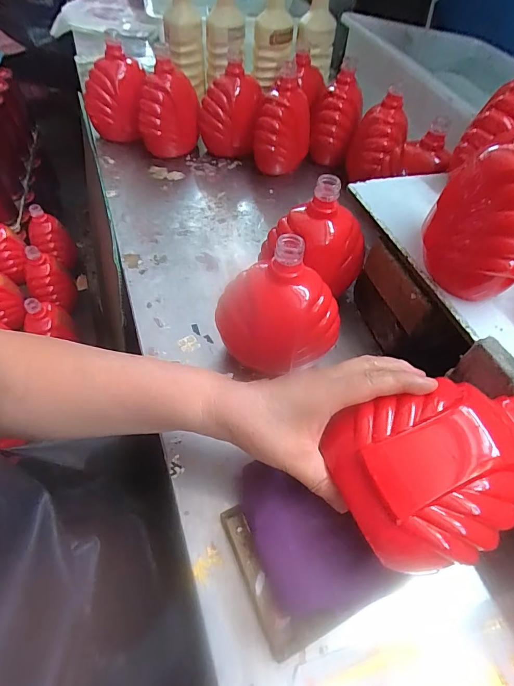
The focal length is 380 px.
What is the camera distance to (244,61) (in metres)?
0.667

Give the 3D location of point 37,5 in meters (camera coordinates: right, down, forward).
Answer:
(-0.576, -0.885, 1.001)

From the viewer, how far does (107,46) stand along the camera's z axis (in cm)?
63.4

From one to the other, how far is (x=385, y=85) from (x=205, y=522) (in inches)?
27.94

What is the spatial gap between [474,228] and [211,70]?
66.2cm

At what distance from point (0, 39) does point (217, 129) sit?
950 millimetres

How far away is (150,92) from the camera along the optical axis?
0.672 meters

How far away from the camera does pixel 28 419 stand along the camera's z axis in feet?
1.042

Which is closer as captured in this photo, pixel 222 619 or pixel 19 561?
pixel 19 561

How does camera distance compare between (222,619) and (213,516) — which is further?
(213,516)

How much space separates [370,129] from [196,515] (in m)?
0.640

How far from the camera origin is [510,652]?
1.007 ft

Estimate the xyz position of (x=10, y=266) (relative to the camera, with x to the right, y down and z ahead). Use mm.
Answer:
(-608, -189, 942)

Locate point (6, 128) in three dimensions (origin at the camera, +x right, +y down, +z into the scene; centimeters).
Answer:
(-68.4, -58.5, 104.3)

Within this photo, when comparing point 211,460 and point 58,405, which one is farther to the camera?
point 211,460

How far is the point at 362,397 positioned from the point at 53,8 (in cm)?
128.6

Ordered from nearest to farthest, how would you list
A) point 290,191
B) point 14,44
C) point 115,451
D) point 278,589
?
1. point 278,589
2. point 115,451
3. point 290,191
4. point 14,44

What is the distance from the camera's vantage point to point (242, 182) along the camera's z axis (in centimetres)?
74.4

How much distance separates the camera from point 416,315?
0.418 m

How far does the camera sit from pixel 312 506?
312mm

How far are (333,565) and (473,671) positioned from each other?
13.7 centimetres

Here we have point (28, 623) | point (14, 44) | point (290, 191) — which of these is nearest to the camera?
point (28, 623)

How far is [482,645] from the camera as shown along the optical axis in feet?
1.007
